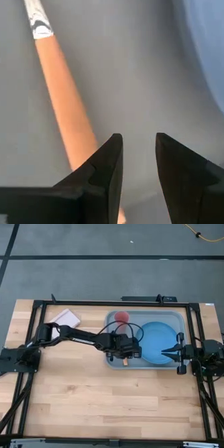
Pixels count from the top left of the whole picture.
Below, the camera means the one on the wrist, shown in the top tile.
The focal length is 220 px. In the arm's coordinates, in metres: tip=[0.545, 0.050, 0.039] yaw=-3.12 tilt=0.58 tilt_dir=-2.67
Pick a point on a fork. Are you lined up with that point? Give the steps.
Fork: pixel (60, 92)
Spot straight below the gripper: (132, 142)
Offset right in the image ≈ -0.035 m
Offset up in the image ≈ 0.026 m
Image right, in the arm's axes = (cos(yaw), sin(yaw)) = (cos(-3.12), sin(-3.12)) = (-1.000, -0.022)
Image up, in the arm's axes = (-sin(yaw), cos(yaw)) = (0.022, -1.000)
Move = offset right * image right + offset up * image up = -0.035 * (-1.000, -0.022) + 0.026 * (0.022, -1.000) = (0.036, -0.025) m
New position = tip + move = (0.545, 0.050) + (0.036, -0.025) = (0.581, 0.025) m
Distance to move = sqrt(0.036^2 + (-0.025)^2) = 0.044 m
Lined up (within 0.02 m)? 0.044 >= 0.02, so no
